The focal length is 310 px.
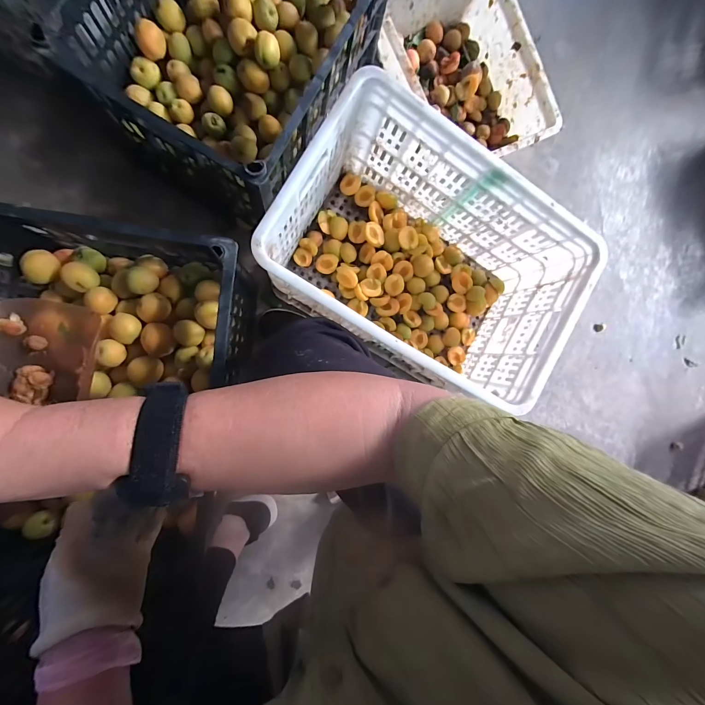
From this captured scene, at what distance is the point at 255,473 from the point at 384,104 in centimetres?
58.5

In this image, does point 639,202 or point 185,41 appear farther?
point 639,202

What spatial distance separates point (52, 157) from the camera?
632mm

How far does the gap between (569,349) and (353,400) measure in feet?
2.92

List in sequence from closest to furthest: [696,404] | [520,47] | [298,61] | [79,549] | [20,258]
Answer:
1. [79,549]
2. [20,258]
3. [298,61]
4. [520,47]
5. [696,404]

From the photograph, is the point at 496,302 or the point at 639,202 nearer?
the point at 496,302

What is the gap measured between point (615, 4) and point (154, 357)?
1494mm

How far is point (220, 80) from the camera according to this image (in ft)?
1.75

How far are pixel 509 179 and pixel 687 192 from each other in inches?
34.53

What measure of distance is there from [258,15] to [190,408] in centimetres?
69.5

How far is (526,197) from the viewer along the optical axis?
52.8 centimetres

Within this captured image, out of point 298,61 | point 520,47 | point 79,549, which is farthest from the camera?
point 520,47

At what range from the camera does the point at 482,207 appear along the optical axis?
59.7cm

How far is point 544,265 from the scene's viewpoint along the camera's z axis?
65.4cm

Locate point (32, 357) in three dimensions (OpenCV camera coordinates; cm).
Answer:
(-47.6, 0.7, 46.2)

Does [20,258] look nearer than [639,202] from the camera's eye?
Yes

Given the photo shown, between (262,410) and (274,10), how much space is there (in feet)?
2.28

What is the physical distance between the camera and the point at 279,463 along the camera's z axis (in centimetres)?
17.8

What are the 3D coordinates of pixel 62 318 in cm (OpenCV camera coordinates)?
(-43.9, -5.2, 47.1)

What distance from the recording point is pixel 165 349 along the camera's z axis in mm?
509

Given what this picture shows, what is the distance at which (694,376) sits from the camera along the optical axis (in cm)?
94.3

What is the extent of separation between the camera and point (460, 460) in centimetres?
16.2

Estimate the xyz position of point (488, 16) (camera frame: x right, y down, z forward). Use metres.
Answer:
(0.317, -0.786, 0.726)
